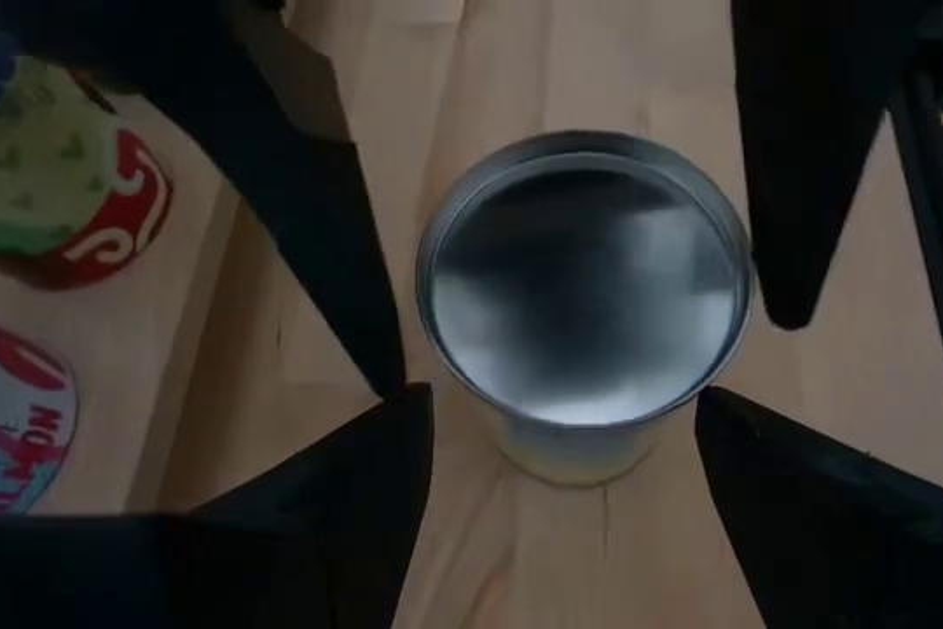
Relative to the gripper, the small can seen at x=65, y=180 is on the left.
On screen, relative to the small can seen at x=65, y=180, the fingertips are lower.
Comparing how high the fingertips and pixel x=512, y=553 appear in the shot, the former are higher.
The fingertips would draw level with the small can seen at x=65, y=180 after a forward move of 6.4 cm.
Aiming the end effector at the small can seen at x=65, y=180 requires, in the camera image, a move up.
